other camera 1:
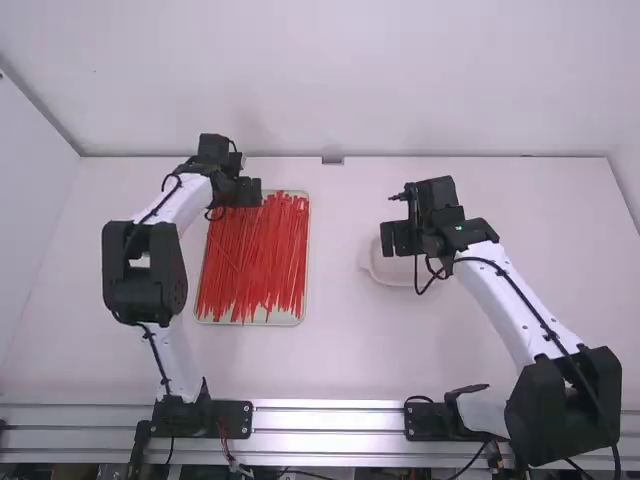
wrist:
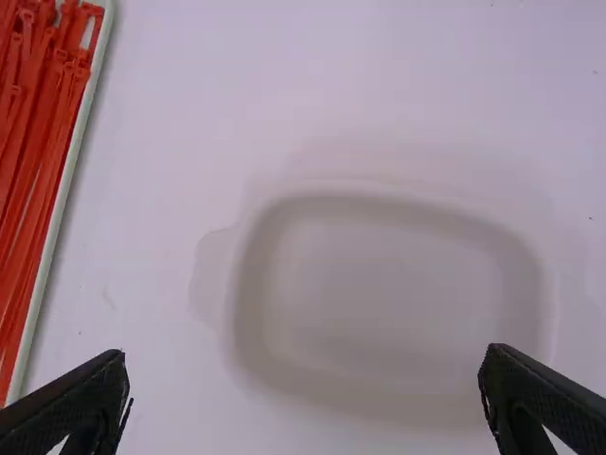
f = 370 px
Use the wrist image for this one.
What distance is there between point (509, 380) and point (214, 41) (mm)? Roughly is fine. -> 306 mm
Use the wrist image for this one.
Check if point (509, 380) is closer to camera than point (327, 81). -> Yep
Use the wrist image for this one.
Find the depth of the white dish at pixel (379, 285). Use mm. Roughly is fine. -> 260 mm
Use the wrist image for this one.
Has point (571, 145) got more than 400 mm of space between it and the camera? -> Nope
